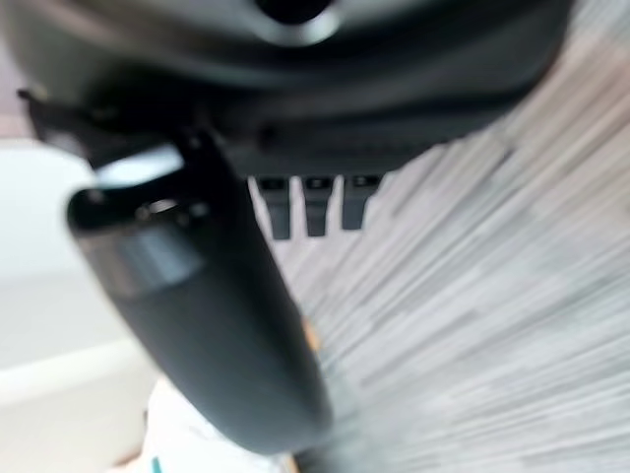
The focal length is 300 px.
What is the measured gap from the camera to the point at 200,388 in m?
0.064

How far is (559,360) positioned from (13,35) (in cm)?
84.3

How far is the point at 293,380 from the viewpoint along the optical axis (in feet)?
0.251

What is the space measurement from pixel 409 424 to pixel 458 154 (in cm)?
85.6

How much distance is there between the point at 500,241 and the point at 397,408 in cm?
67.7

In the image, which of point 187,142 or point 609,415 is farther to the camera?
point 609,415

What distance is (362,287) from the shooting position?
101.1cm

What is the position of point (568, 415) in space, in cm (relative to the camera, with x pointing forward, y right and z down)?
(62.2, 54.1, 36.0)

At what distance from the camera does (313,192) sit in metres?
0.112

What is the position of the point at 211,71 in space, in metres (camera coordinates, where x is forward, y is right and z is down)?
(0.050, -0.017, -0.030)

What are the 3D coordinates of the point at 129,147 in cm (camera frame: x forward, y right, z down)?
(4.7, -2.9, -1.6)

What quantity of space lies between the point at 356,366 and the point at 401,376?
0.663ft

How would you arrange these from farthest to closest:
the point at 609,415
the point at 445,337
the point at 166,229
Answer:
1. the point at 445,337
2. the point at 609,415
3. the point at 166,229

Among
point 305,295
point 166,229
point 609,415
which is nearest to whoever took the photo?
point 166,229

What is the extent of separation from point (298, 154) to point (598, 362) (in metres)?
0.779

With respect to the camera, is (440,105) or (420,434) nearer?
(440,105)

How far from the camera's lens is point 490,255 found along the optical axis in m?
0.676

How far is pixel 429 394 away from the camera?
0.895m

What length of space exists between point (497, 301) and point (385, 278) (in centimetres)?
31.5

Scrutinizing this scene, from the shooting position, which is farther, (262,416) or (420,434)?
(420,434)

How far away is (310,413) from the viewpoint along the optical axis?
3.15 inches

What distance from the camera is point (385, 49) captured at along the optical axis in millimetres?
49

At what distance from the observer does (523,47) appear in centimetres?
5.2
